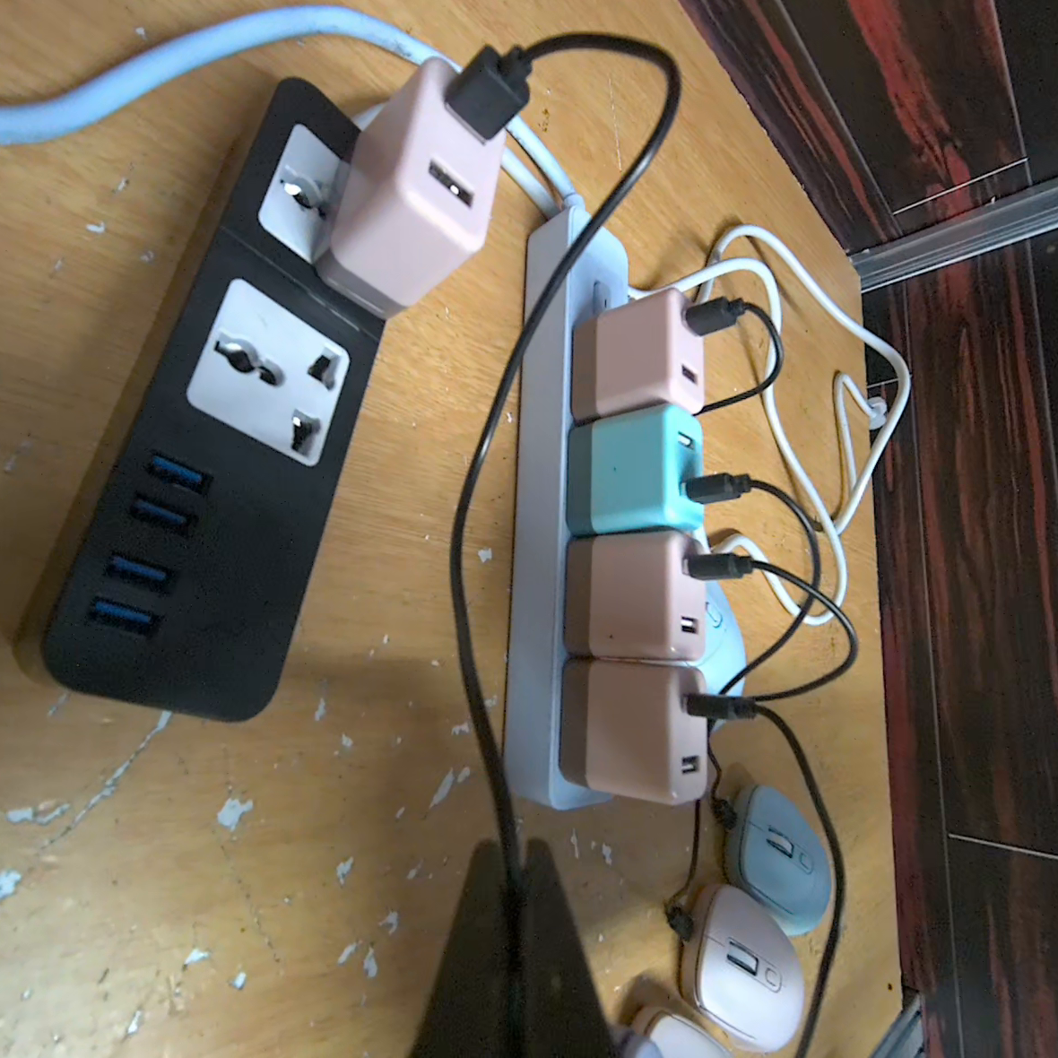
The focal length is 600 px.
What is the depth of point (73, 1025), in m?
0.14
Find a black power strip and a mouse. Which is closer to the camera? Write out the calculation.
Black power strip: pixel (169, 622), depth ~ 13.0 cm
Mouse: pixel (774, 854), depth ~ 34.2 cm
Depths: 13.0 < 34.2
Closer to the camera: black power strip
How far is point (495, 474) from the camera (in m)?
0.25
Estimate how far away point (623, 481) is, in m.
0.22
